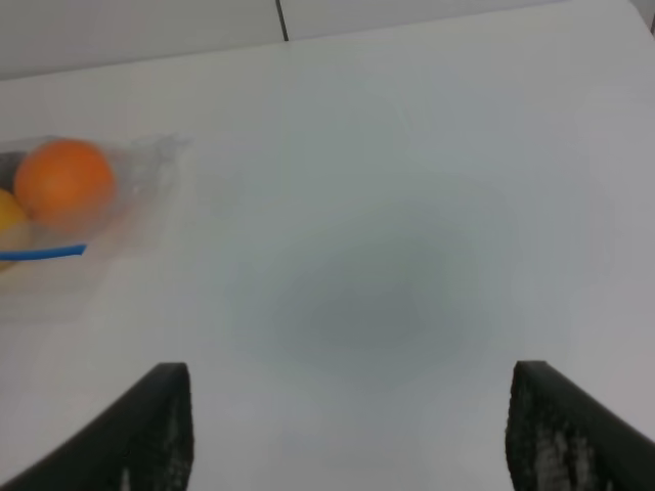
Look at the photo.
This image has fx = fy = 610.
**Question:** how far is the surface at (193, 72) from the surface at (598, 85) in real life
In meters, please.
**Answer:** Somewhere around 0.399 m.

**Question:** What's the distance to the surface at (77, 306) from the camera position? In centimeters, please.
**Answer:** It's 48.3 cm away.

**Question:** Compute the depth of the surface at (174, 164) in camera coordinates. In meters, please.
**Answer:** The depth is 0.569 m.

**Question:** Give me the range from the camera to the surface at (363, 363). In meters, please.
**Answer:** Approximately 0.411 m.

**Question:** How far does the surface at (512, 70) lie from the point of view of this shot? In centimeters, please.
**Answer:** Around 58.2 cm.

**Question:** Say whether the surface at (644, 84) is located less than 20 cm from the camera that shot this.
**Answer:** No.

